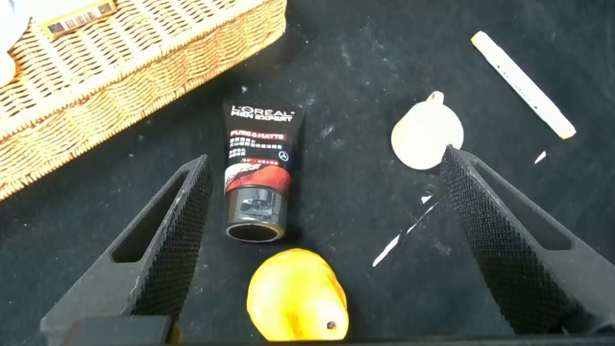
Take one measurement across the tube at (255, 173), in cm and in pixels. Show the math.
True size ≈ 5.1 cm
Edges: (226, 170), (291, 177)
Size in the image = √((291 − 226)² + (177 − 170)²) = 65 px
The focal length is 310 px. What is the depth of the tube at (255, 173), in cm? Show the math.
Distance = focal length × true size ÷ size in the image = 310 × 5.1 ÷ 65 = 24.3 cm
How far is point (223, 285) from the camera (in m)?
0.245
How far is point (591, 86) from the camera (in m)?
0.374
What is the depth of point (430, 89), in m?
0.335
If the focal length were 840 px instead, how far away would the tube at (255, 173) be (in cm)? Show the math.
Distance = focal length × true size ÷ size in the image = 840 × 5.1 ÷ 65 = 65.9 cm
